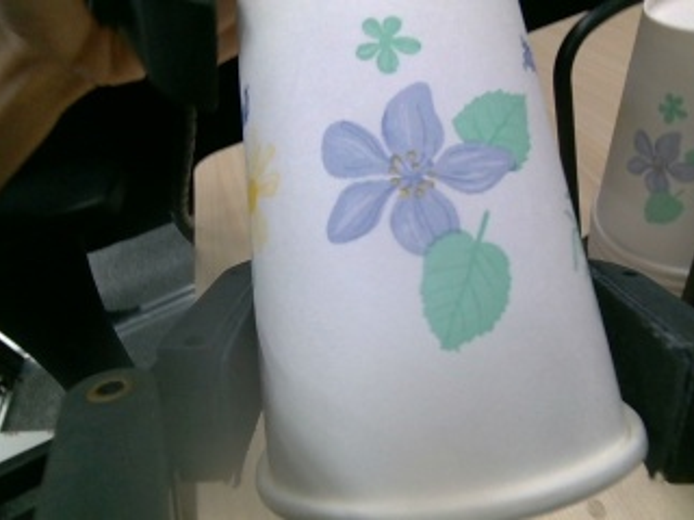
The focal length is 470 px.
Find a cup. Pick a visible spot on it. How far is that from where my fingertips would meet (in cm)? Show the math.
Where the fingertips would meet: pixel (424, 287), depth ≈ 11.2 cm
Cup: pixel (417, 269), depth ≈ 5.3 cm
Ahead = object depth - fingertip depth = 5.3 - 11.2 = -5.9 cm
Right of the fingertips ≈ -0.5 cm
Down from the fingertips ≈ -0.5 cm
Distance = sqrt(ahead^2 + right^2 + down^2) = sqrt((-5.9)^2 + (-0.5)^2 + (-0.5)^2) = 5.9 cm
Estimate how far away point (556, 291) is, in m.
0.055
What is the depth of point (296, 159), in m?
0.059
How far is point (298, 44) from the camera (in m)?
0.062
